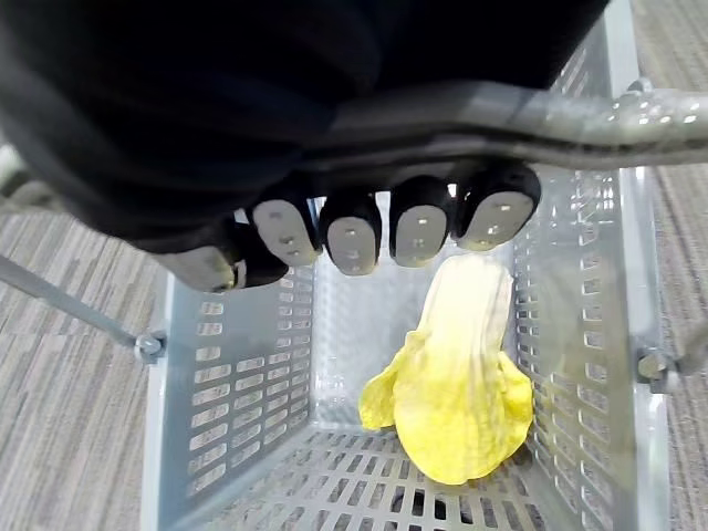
<question>How far off is the spot at column 569, row 287 from whoever took this picture? Tell me briefly.</question>
<answer>21 centimeters or so.</answer>
<question>How far off is the spot at column 388, row 475 from whoever took this picture? Tell me briefly.</question>
<answer>27 centimeters or so.</answer>
<question>How far off is the spot at column 301, row 206 from whoever took this picture? Tell me briefly.</question>
<answer>9 centimeters or so.</answer>
<question>How far off is the spot at column 273, row 418 from whoever took this picture? Tell me briefly.</question>
<answer>30 centimeters or so.</answer>
<question>How far off is the spot at column 30, row 191 from whoever took this picture? Tell me briefly.</question>
<answer>7 centimeters or so.</answer>
<question>How far off is the spot at column 309, row 461 from whoever took this picture? Tell me briefly.</question>
<answer>29 centimeters or so.</answer>
